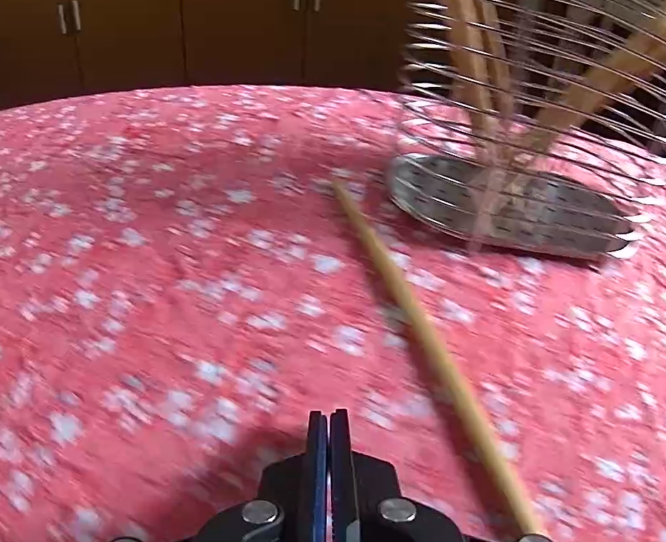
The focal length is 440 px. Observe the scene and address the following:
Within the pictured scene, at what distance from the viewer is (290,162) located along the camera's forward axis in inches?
9.02

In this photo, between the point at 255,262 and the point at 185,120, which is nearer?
the point at 255,262

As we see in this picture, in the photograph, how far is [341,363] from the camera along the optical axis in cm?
14.4

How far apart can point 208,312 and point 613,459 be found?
157mm

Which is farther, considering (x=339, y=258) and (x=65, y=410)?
(x=339, y=258)

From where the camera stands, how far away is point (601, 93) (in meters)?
0.175

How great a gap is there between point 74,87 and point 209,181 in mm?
1443

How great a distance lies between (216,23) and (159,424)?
52.02 inches

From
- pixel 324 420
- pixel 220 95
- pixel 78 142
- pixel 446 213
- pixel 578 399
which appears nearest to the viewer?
pixel 324 420

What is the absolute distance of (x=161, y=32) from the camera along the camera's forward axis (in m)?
1.137

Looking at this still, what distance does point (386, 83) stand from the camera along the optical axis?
1.298 metres

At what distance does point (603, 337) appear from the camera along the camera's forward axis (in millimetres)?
161

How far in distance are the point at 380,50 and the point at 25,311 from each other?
4.259ft

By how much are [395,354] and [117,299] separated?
0.352 ft

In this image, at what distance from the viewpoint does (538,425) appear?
0.131m

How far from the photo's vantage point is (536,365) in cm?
14.9

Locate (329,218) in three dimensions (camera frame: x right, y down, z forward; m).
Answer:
(-0.002, -0.024, 0.198)

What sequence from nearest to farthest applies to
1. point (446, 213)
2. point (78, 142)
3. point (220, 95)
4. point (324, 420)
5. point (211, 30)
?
1. point (324, 420)
2. point (446, 213)
3. point (78, 142)
4. point (220, 95)
5. point (211, 30)

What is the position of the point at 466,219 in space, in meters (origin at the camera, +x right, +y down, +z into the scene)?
(0.062, -0.025, 0.197)

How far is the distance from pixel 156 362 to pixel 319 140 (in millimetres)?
161

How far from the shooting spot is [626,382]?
14.5cm

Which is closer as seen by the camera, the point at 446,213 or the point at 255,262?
the point at 255,262

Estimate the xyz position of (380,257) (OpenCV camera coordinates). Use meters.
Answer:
(0.019, -0.006, 0.175)
